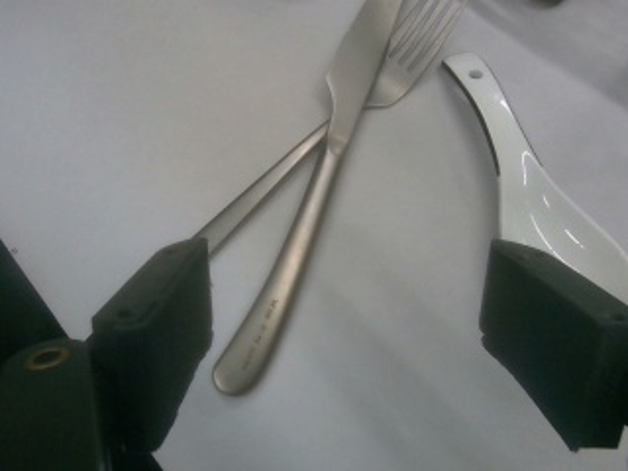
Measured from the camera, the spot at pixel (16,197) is 19.3 cm away.
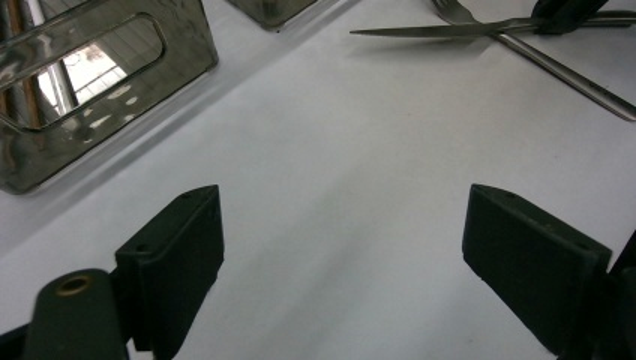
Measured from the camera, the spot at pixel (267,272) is 17.4 cm away.
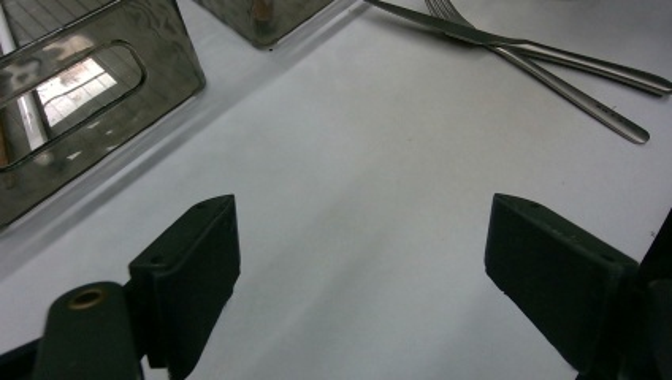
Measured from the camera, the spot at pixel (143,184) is 19.8 cm away.
